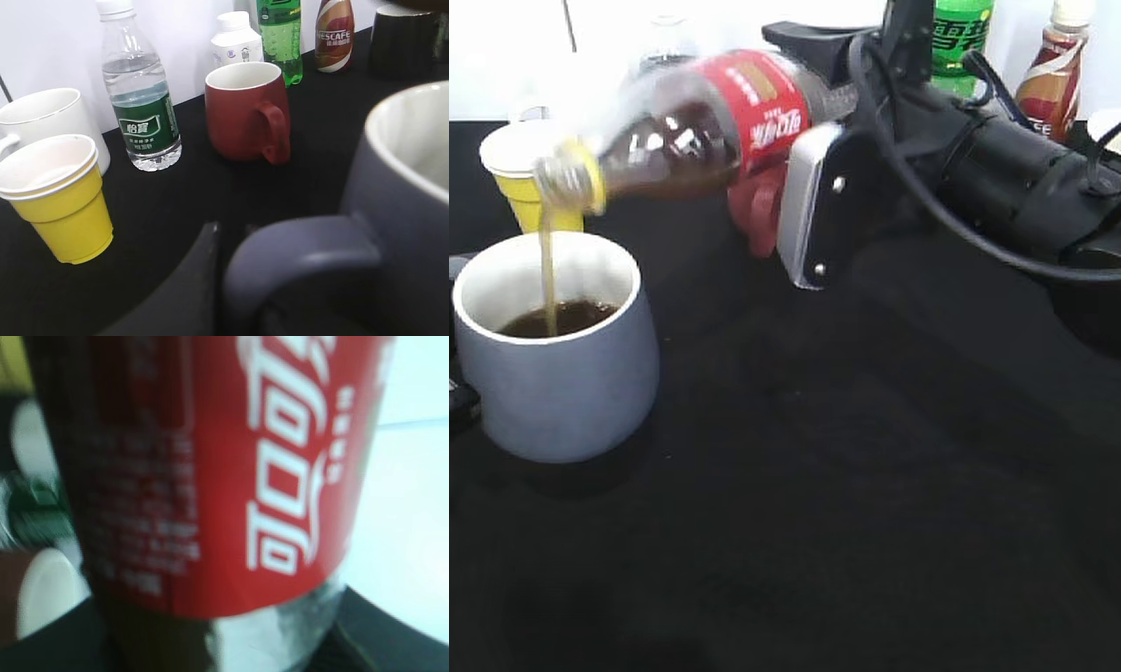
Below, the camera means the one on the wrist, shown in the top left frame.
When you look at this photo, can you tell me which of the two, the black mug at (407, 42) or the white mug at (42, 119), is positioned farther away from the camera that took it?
black mug
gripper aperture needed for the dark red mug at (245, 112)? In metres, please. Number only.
0.08
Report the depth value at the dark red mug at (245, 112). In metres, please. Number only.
0.32
